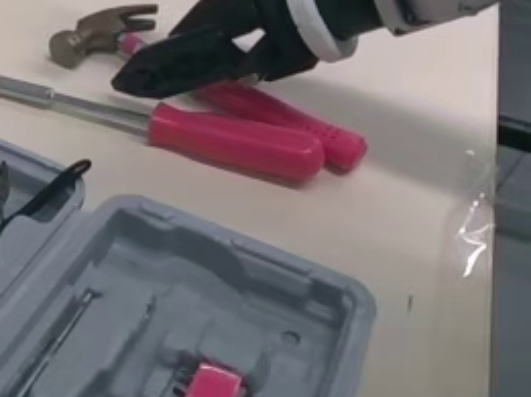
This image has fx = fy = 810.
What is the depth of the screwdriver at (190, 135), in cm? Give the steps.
Real size ~ 15.4 cm
Edge pixels: (23, 103), (322, 161)
Size in pixels = sqrt((322 - 23)**2 + (161 - 103)**2) = 305 px
Distance from the camera = focal length * real size / size in pixels = 810 * 15.4 / 305 = 40.9 cm
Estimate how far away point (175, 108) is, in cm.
40.0
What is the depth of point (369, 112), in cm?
45.0
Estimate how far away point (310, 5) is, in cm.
37.9
